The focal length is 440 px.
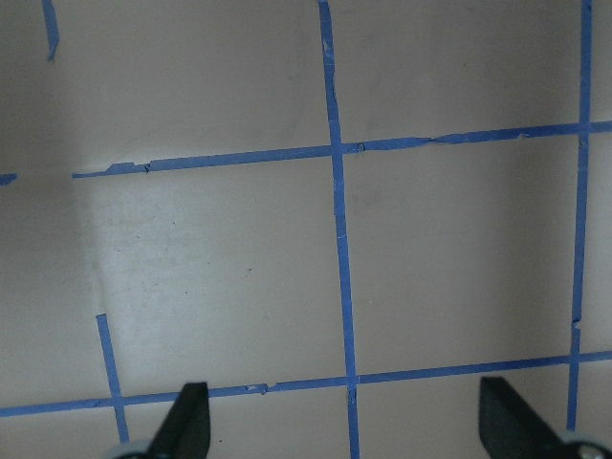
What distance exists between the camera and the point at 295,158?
0.424 metres

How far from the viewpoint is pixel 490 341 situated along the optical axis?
0.467m

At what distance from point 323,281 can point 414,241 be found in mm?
99

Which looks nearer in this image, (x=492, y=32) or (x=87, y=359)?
(x=492, y=32)

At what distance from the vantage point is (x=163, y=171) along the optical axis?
42.3cm

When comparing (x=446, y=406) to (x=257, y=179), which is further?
(x=446, y=406)

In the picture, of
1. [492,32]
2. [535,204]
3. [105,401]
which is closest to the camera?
[492,32]

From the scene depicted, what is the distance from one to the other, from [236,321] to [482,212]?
0.269 m

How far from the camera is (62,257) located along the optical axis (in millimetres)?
436

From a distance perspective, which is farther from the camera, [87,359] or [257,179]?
[87,359]

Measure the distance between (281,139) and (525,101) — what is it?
0.764 feet

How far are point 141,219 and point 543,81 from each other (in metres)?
0.404

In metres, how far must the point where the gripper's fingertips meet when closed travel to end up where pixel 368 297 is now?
0.298

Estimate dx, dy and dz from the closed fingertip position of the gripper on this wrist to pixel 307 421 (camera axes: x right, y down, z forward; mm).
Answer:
(-12, 149, 319)

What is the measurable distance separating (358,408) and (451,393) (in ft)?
0.334

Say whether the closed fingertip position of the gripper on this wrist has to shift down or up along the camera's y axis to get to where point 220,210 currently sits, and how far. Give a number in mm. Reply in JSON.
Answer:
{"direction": "up", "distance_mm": 76}

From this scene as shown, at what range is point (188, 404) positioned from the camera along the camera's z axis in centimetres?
12.9

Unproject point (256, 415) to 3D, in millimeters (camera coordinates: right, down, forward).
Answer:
(-55, 199, 476)

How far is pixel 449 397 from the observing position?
18.82 inches

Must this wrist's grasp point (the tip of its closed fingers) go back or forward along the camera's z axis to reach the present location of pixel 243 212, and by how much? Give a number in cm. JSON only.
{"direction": "forward", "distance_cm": 27.3}

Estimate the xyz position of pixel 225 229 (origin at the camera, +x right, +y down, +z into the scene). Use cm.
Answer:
(-8.1, 0.0, 43.6)

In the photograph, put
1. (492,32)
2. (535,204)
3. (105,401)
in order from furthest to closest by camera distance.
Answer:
(105,401), (535,204), (492,32)

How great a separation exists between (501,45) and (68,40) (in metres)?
0.393

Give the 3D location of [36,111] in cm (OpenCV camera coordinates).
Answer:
(-25.0, -10.9, 40.9)

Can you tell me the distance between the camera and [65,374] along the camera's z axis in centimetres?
46.0

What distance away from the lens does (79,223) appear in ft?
1.411

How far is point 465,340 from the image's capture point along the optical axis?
1.528ft
